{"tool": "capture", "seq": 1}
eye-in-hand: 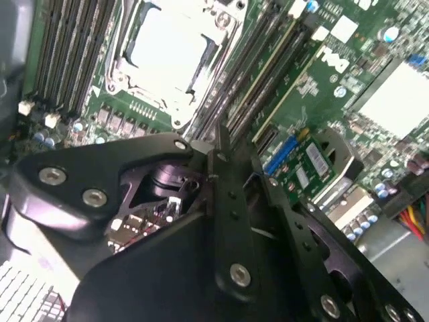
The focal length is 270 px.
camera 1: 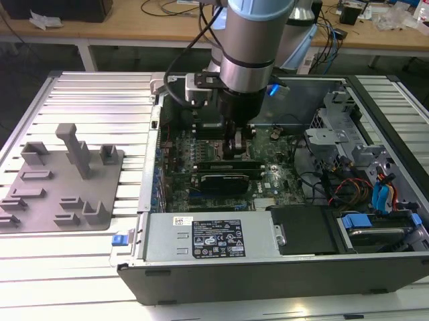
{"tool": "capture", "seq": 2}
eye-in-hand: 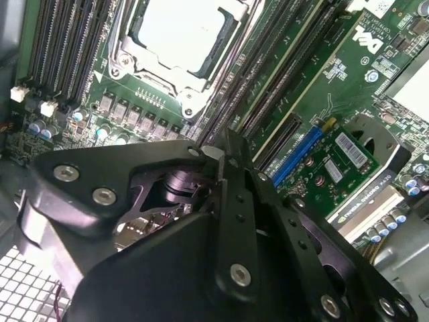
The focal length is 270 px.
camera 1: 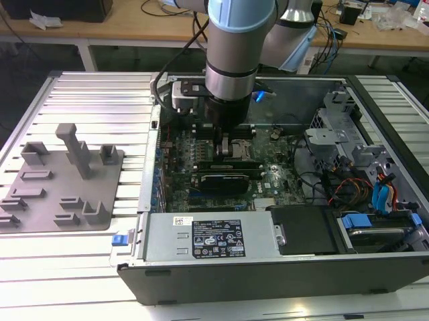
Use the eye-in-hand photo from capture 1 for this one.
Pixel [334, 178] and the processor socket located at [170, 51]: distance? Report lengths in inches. roughly 5.2 inches
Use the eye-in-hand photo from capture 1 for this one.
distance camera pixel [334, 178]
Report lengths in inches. Roughly 5.9 inches.
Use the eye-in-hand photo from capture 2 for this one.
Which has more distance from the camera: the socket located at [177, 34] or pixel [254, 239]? The farther one is the socket located at [177, 34].
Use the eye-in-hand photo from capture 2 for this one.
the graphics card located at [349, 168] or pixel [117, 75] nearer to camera The graphics card located at [349, 168].
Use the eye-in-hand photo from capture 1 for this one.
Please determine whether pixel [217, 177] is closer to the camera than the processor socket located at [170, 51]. Yep.
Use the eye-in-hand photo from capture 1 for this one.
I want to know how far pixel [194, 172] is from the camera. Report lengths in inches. Depth: 4.5 inches.
